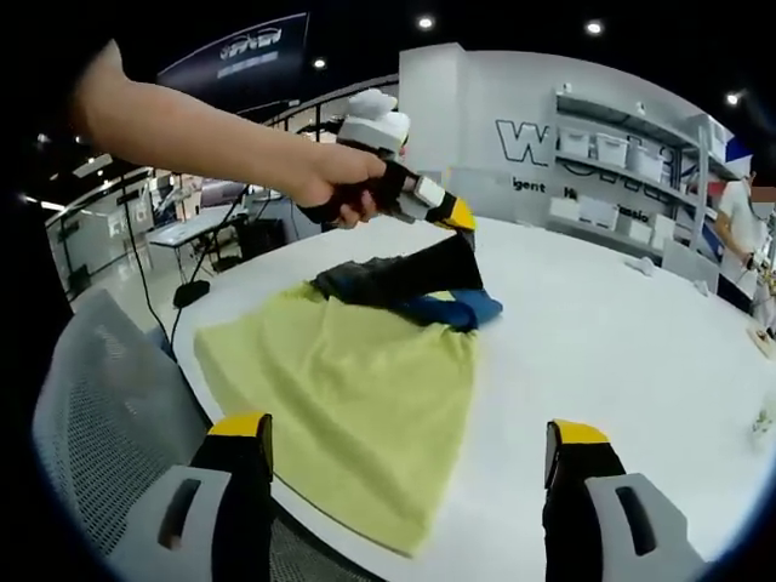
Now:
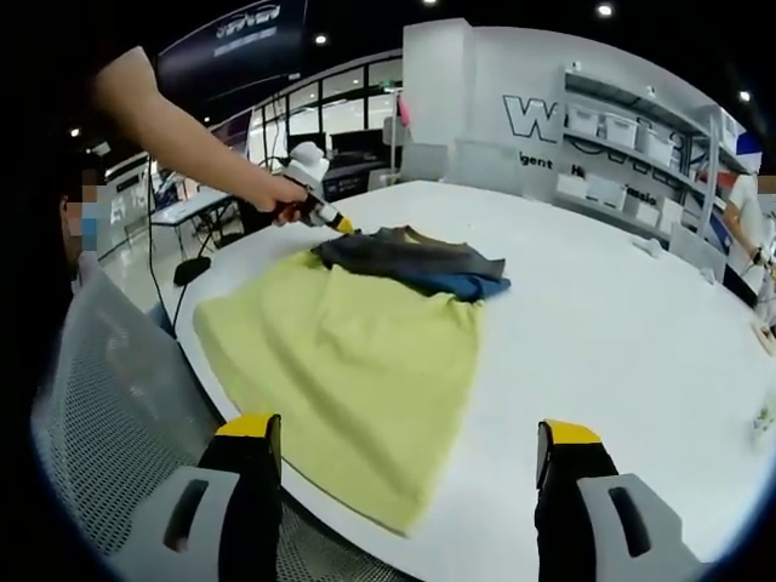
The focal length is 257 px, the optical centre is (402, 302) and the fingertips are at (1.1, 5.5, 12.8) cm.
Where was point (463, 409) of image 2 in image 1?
[462, 435]
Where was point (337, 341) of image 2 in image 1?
[336, 371]
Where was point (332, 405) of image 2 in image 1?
[333, 433]
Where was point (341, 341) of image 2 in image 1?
[339, 371]
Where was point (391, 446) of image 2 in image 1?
[392, 473]
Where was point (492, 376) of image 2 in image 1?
[488, 403]
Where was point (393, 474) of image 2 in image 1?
[396, 498]
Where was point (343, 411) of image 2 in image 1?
[344, 439]
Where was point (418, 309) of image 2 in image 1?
[414, 340]
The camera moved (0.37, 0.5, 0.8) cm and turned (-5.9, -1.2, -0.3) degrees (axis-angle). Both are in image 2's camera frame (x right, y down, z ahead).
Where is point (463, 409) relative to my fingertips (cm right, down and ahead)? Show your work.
Match in image 1: (462, 435)
Lens distortion: too large to triangulate
Depth by eye: about 19.7 cm
Right of the camera: about 5.1 cm
Down from the camera: about 8.9 cm
Offset = (right, down, depth) - fingertips = (5.1, 8.9, 19.7) - (1.1, 5.5, 12.8) = (4.0, 3.4, 6.9) cm
Between the fingers? no
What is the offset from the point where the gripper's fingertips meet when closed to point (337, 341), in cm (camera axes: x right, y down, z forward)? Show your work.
Match in image 1: (336, 371)
Lens distortion: small
With the camera's turn undone = (336, 371) rotated by (5.9, 1.2, 0.3) degrees = (343, 343)
Disparity in x = 343 - 337 = 6 px, too small to triangulate
Depth by eye: about 25.6 cm
Right of the camera = (x - centre x) * depth / focal length = (337 - 402) * 25.6 / 257 = -6.5 cm
Down from the camera = (y - centre y) * depth / focal length = (341 - 302) * 25.6 / 257 = 3.9 cm
Offset = (right, down, depth) - fingertips = (-6.5, 3.9, 25.6) - (1.1, 5.5, 12.8) = (-7.6, -1.6, 12.8) cm
Between the fingers? no
